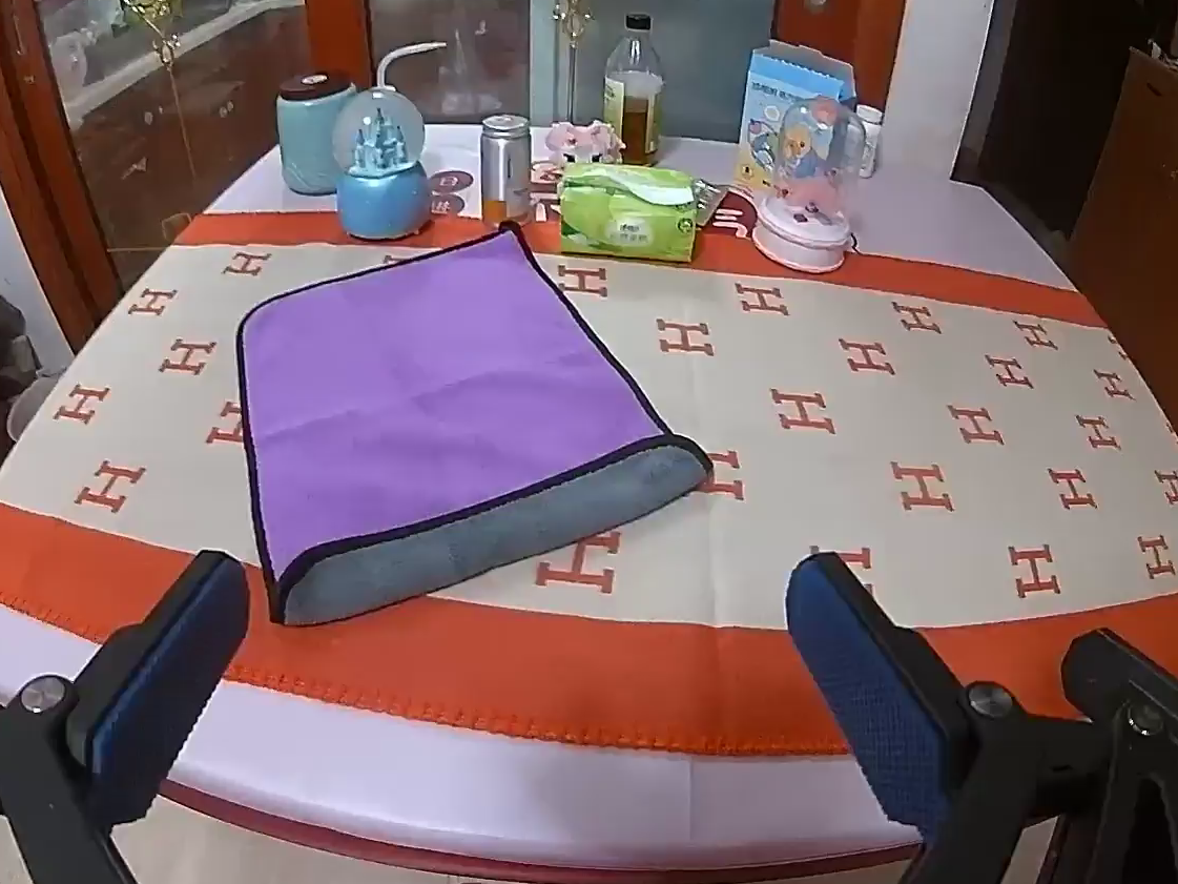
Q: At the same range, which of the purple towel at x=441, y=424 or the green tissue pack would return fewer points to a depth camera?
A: the green tissue pack
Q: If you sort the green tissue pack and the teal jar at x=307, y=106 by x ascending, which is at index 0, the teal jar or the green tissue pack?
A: the teal jar
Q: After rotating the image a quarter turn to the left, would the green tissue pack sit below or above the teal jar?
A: above
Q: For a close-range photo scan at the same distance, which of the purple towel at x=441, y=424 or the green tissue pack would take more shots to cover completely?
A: the purple towel
